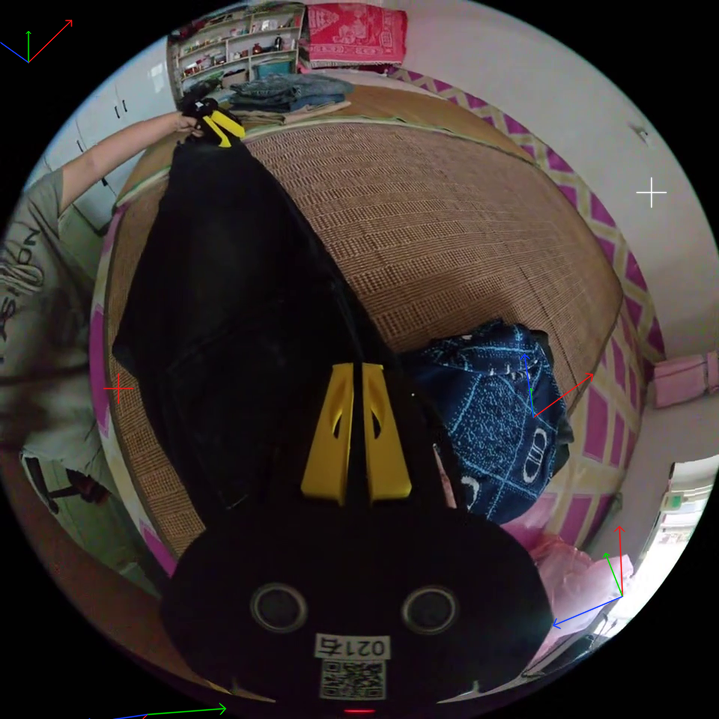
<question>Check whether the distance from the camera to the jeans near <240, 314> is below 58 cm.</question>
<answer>yes</answer>
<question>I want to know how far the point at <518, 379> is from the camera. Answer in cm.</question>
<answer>27.4</answer>
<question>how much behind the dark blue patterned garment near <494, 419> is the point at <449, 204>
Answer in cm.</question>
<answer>15.3</answer>
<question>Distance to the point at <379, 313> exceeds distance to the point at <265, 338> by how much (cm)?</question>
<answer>5.3</answer>
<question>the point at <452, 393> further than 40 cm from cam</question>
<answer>no</answer>
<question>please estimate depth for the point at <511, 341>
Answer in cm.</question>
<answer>27.4</answer>
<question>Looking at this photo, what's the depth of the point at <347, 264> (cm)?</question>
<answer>31.2</answer>
